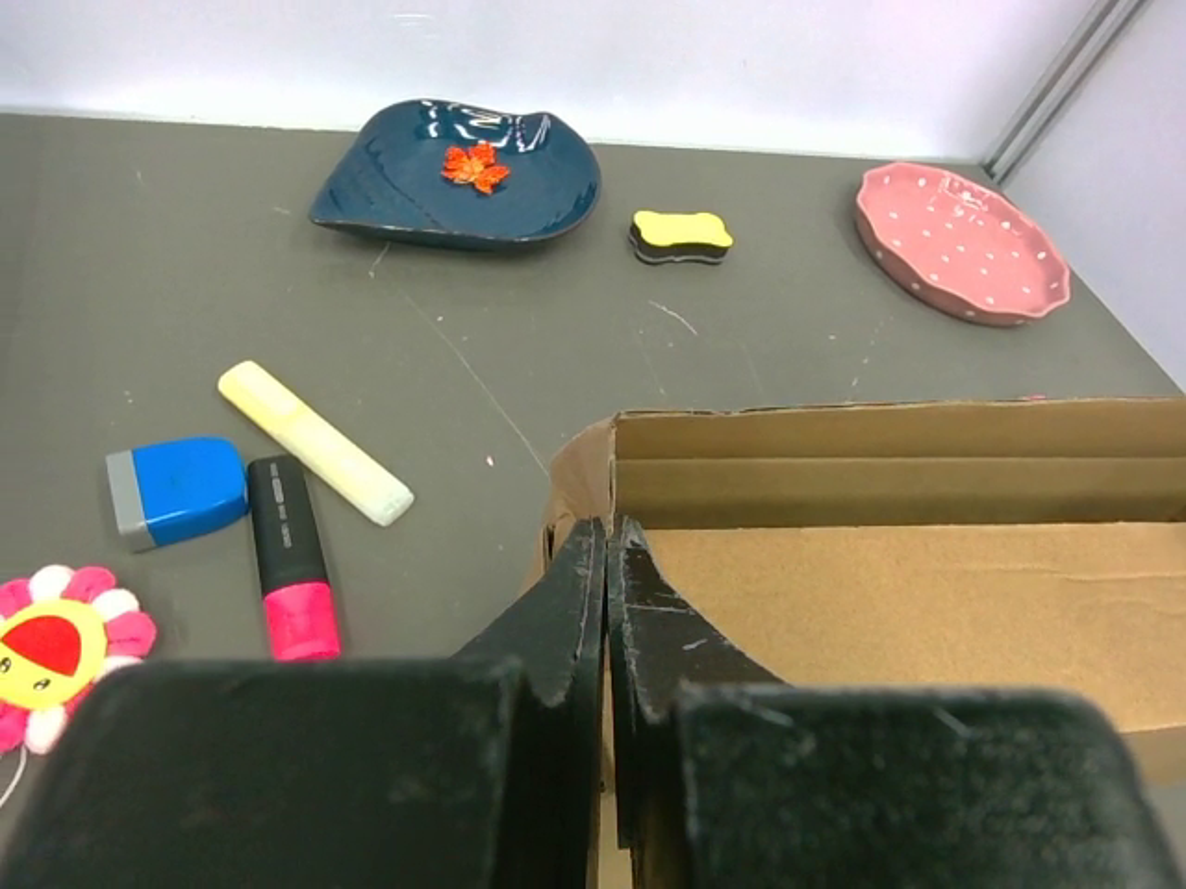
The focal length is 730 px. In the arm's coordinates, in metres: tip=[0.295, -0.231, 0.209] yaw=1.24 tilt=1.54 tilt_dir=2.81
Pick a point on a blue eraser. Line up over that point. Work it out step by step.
Blue eraser: pixel (178, 489)
Spot straight below the gripper: (489, 777)
Offset right in the image ≈ -0.152 m
Offset up in the image ≈ 0.102 m
Image right, in the arm's axes = (cos(yaw), sin(yaw)) = (cos(1.24), sin(1.24)) = (0.325, 0.946)
Image up, in the arm's axes = (-sin(yaw), cos(yaw)) = (-0.946, 0.325)
Move = offset right * image right + offset up * image up = -0.152 * (0.325, 0.946) + 0.102 * (-0.946, 0.325) = (-0.146, -0.111) m
Goal = tip + move = (0.295, -0.231) + (-0.146, -0.111) = (0.149, -0.342) m
Length of the move = sqrt((-0.146)^2 + (-0.111)^2) = 0.183 m
Lined up before the move (within 0.02 m)? 0.183 >= 0.02, so no
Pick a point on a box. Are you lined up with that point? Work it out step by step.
Box: pixel (990, 541)
Spot straight below the gripper: (489, 777)
Offset right in the image ≈ 0.115 m
Offset up in the image ≈ 0.028 m
Image right, in the arm's axes = (cos(yaw), sin(yaw)) = (cos(1.24), sin(1.24)) = (0.325, 0.946)
Image up, in the arm's axes = (-sin(yaw), cos(yaw)) = (-0.946, 0.325)
Move = offset right * image right + offset up * image up = 0.115 * (0.325, 0.946) + 0.028 * (-0.946, 0.325) = (0.011, 0.118) m
Goal = tip + move = (0.295, -0.231) + (0.011, 0.118) = (0.306, -0.113) m
Length of the move = sqrt(0.011^2 + 0.118^2) = 0.119 m
Lined up (within 0.02 m)? 0.119 >= 0.02, so no
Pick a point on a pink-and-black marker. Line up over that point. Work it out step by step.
Pink-and-black marker: pixel (293, 578)
Spot straight below the gripper: (489, 777)
Offset right in the image ≈ -0.096 m
Offset up in the image ≈ 0.070 m
Image right, in the arm's axes = (cos(yaw), sin(yaw)) = (cos(1.24), sin(1.24)) = (0.325, 0.946)
Image up, in the arm's axes = (-sin(yaw), cos(yaw)) = (-0.946, 0.325)
Move = offset right * image right + offset up * image up = -0.096 * (0.325, 0.946) + 0.070 * (-0.946, 0.325) = (-0.097, -0.068) m
Goal = tip + move = (0.295, -0.231) + (-0.097, -0.068) = (0.198, -0.299) m
Length of the move = sqrt((-0.097)^2 + (-0.068)^2) = 0.118 m
Lined up before the move (within 0.02 m)? 0.118 >= 0.02, so no
